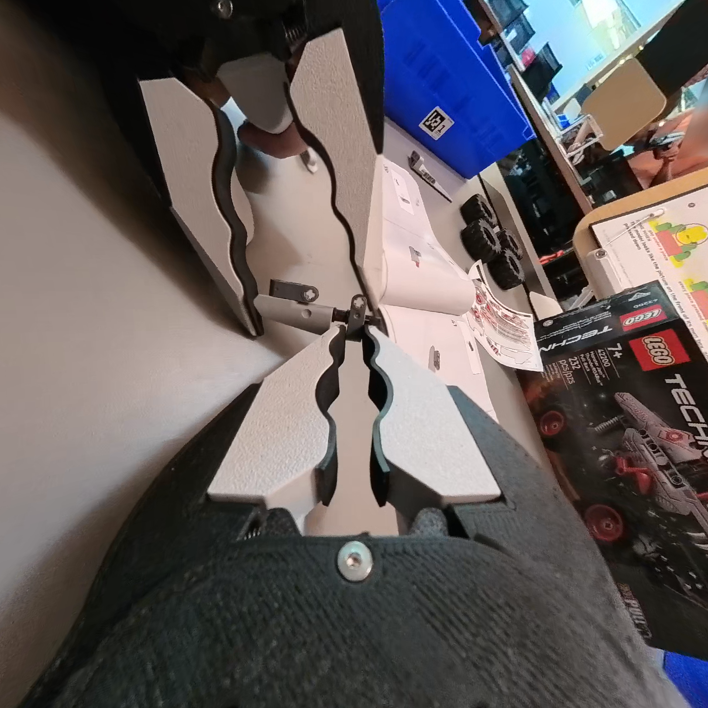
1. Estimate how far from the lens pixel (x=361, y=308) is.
About 141 mm.
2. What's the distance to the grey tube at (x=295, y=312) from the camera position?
About 141 mm.
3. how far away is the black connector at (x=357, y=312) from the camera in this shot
About 142 mm.
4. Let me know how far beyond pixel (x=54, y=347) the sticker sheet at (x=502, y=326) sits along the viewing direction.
About 262 mm.
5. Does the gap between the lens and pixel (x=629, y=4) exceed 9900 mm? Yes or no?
No.
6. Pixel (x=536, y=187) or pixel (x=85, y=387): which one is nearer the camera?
Pixel (x=85, y=387).
